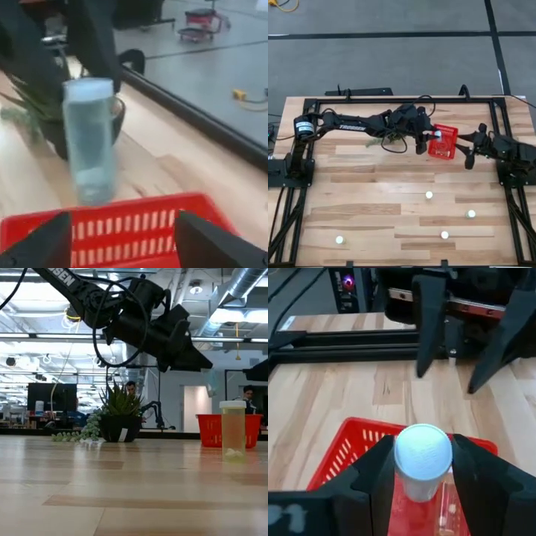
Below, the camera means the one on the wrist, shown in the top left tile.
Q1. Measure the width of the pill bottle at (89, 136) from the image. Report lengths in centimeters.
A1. 2.3 centimeters.

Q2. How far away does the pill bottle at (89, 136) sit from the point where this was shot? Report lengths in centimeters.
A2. 15.7 centimeters.

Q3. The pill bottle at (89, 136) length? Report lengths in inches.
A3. 2.6 inches.

